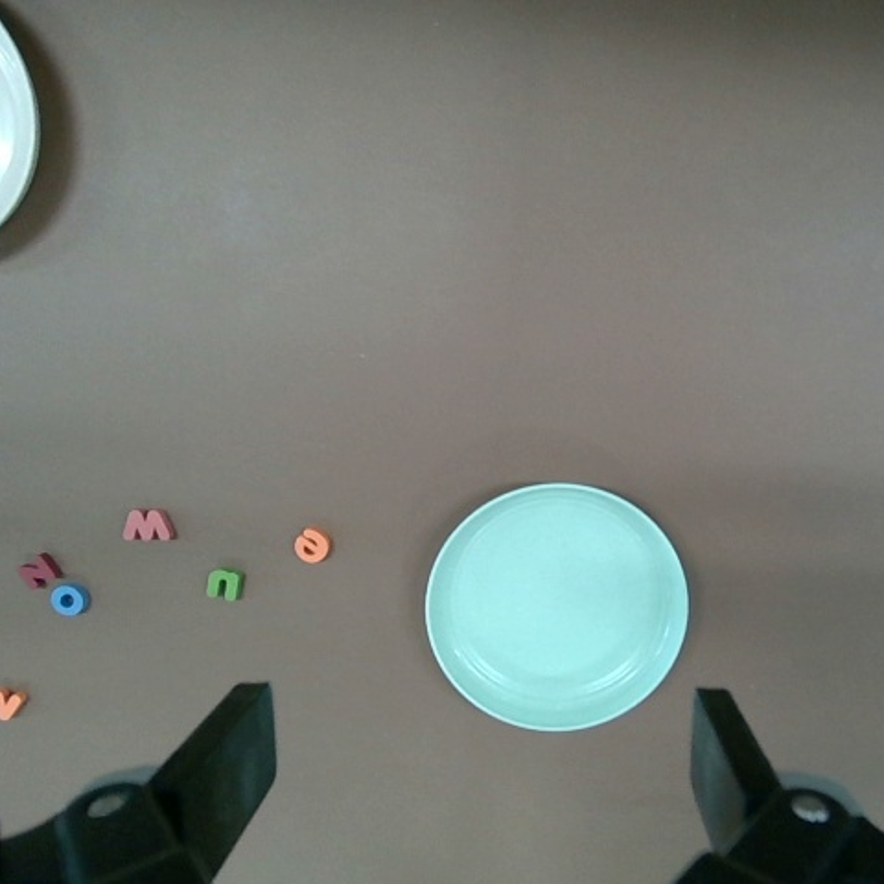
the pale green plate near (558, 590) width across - 19.9 centimetres.
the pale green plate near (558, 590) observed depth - 55.6 centimetres.
